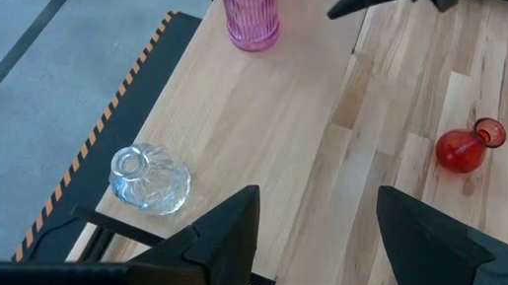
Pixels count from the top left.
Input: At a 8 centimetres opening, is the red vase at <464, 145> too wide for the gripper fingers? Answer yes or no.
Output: No
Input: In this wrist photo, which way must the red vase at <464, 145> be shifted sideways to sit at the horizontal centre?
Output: Left
